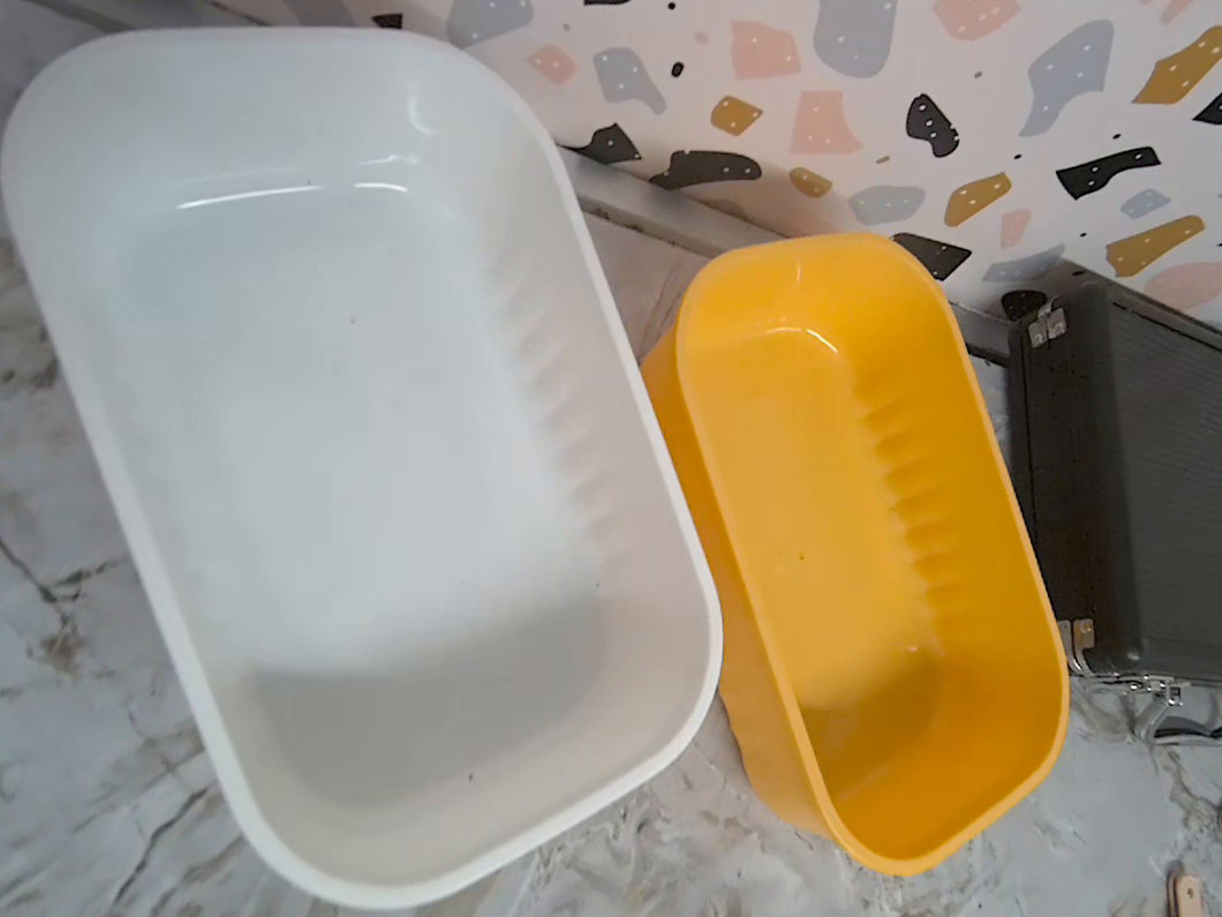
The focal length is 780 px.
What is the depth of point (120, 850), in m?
0.241
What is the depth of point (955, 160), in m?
0.375
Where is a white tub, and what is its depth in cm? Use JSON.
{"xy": [307, 254], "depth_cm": 29.0}
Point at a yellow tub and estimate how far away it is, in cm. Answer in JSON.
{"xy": [898, 700], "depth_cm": 39.5}
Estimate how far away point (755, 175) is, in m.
0.385
